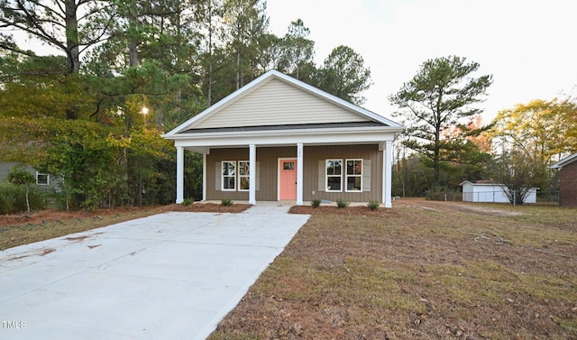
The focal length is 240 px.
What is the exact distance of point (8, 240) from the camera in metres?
5.57

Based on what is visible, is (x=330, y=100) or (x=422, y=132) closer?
(x=330, y=100)

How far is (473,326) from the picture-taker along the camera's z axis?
7.88ft

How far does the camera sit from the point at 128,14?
31.6 feet

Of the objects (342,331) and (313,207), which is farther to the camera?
(313,207)

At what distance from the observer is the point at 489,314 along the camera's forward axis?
8.59 ft

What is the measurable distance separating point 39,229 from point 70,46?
7.27m

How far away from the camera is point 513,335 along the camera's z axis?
7.49ft

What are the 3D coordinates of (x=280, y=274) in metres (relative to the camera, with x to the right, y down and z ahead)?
(-0.11, 1.49, 3.49)

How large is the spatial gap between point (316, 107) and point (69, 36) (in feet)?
31.9

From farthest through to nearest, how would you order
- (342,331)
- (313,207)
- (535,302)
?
(313,207), (535,302), (342,331)

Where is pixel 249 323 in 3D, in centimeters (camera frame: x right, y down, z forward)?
(-38, 147, 235)

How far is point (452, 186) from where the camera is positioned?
28.7 meters

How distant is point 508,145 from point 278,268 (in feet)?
114

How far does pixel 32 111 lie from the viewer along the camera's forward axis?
30.8ft

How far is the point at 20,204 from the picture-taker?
36.2 ft

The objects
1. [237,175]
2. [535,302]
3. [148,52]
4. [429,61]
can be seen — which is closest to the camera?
[535,302]

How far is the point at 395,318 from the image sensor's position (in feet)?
8.09

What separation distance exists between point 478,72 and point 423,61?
4556 mm

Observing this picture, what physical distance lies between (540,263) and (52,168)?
14.6 m

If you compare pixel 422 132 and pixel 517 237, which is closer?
pixel 517 237

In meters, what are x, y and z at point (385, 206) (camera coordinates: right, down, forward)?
(3.70, 1.41, 9.34)

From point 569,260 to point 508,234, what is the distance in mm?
1930
